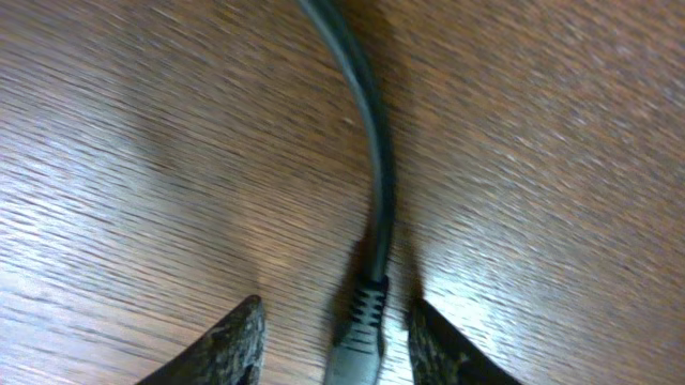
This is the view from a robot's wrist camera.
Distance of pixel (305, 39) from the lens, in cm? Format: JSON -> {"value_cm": 7.3}
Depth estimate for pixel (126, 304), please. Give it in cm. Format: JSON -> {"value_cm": 10.2}
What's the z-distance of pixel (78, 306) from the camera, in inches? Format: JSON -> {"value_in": 4.1}
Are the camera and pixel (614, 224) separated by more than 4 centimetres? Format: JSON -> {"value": true}
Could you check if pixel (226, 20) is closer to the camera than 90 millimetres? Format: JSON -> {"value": true}
